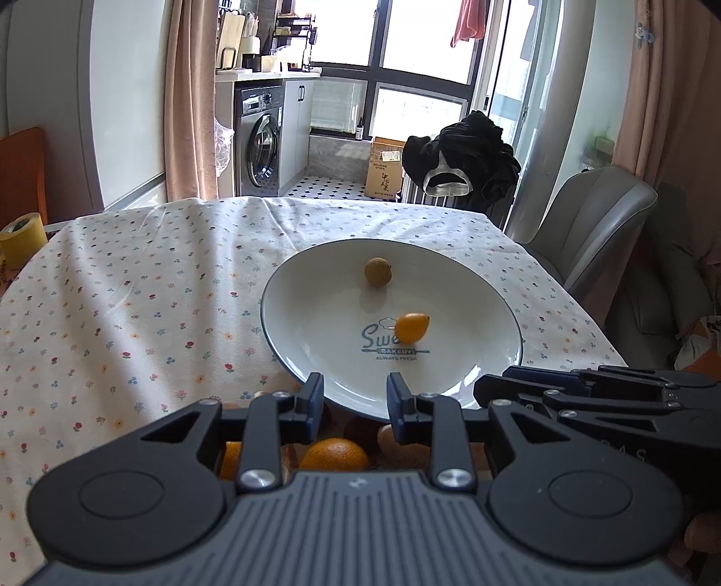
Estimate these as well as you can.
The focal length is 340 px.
Question: Camera-to-spot at (353, 62) range? Round it.
Answer: About 221 cm from the camera.

Question: The spot at (119, 143) is how far from the camera? Round it.
Answer: 71 cm, roughly.

Question: Depth of the spot at (588, 110) from the viewer? Round it.
Answer: The camera is 86 cm from the spot at (588, 110).

Question: Which is farther out, the spot at (543, 193) or the spot at (284, 45)?
Answer: The spot at (284, 45) is further.

Question: How far away from the viewer does the spot at (92, 220) sit? Round it.
Answer: It's 38 cm away.

